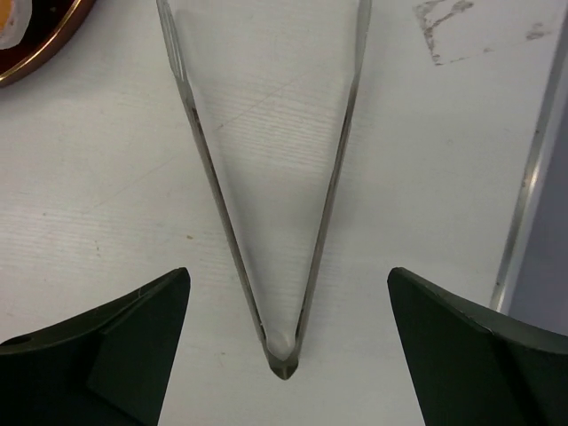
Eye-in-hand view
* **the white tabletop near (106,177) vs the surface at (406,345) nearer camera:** surface at (406,345)
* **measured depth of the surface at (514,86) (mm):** 247
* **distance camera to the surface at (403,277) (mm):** 137
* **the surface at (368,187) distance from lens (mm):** 254
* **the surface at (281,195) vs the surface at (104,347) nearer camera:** surface at (104,347)
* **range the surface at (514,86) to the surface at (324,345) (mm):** 236
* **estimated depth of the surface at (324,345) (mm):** 271
